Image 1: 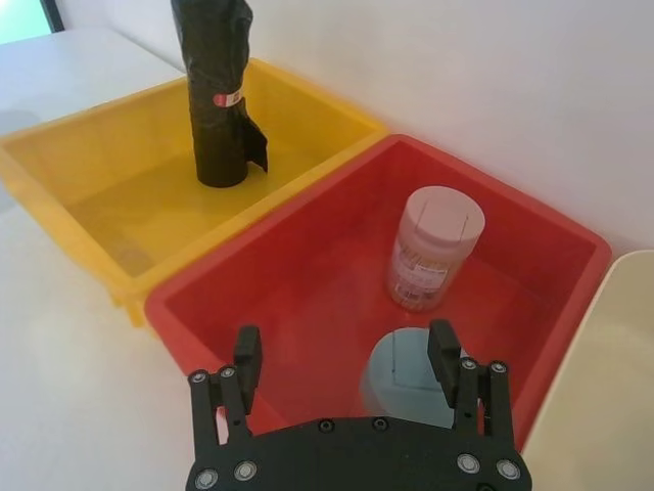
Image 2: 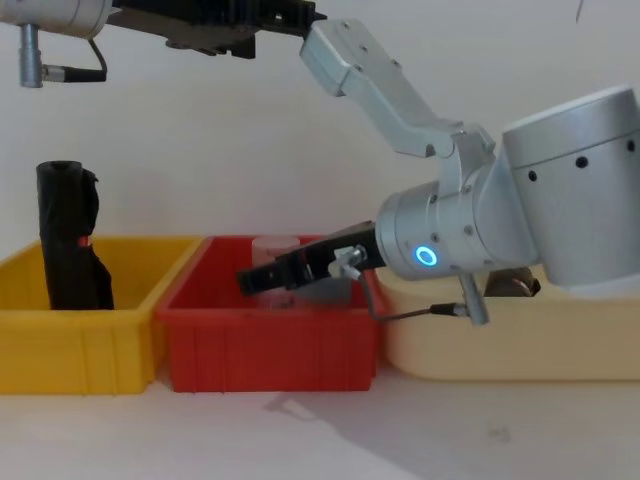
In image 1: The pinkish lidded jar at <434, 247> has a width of 4.5 cm.
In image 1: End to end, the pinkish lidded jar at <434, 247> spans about 8.9 cm.
